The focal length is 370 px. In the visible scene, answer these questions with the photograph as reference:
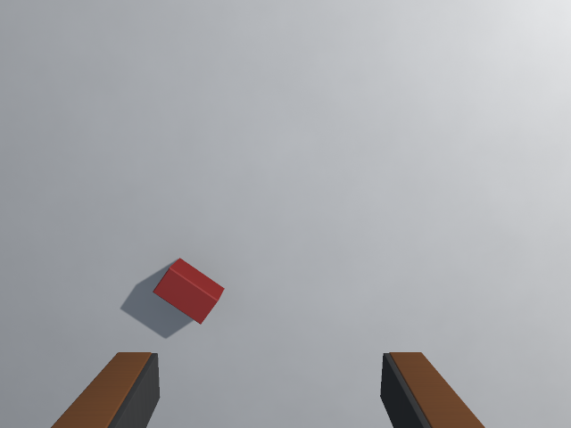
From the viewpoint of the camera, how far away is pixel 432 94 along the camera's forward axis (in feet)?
0.986

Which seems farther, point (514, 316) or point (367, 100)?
point (514, 316)

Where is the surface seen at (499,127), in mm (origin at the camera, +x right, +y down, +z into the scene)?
(174, -71, 303)

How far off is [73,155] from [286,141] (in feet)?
0.598

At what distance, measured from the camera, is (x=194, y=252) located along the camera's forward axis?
1.078 feet

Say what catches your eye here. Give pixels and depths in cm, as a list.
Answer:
- block (189,291): 30.4 cm

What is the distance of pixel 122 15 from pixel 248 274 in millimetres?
236

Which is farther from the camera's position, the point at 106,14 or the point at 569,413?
the point at 569,413

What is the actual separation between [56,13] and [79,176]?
5.15 inches

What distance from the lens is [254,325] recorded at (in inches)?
13.32

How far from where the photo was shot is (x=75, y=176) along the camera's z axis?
0.320 meters

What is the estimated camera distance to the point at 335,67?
0.299 metres

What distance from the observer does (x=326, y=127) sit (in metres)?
0.307

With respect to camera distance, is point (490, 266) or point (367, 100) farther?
point (490, 266)

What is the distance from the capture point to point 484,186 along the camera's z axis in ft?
1.022

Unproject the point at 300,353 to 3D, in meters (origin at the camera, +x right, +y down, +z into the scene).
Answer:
(0.014, 0.128, 0.342)

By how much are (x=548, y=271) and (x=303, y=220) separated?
21.6cm

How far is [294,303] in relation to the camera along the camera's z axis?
0.334 m
